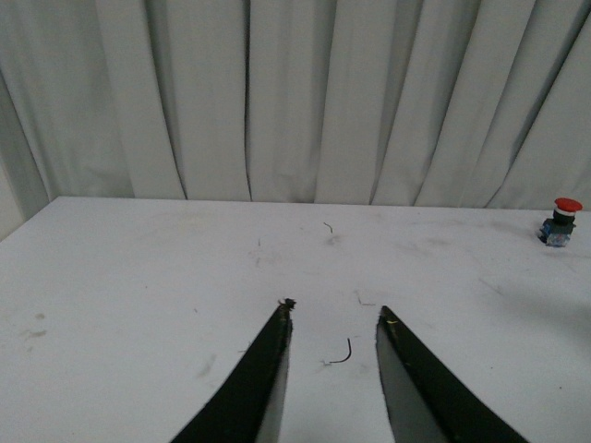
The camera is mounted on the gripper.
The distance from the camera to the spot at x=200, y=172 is 65.5 cm.
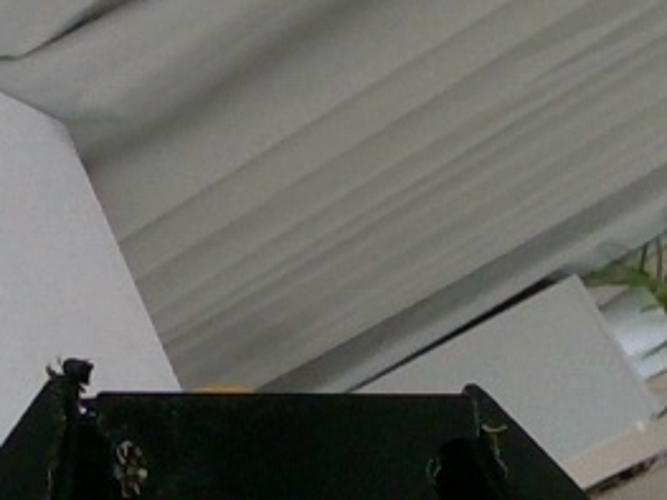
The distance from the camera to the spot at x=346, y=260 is 143.2 cm.
